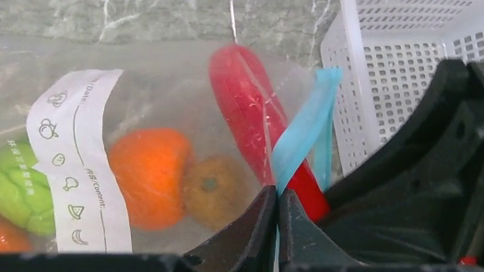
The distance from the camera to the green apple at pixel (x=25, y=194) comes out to 21.8 centimetres.
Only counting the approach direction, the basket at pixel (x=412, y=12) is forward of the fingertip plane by 28.2 centimetres.
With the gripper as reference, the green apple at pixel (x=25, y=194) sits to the left.
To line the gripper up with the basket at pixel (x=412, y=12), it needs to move 13.0 centimetres right.
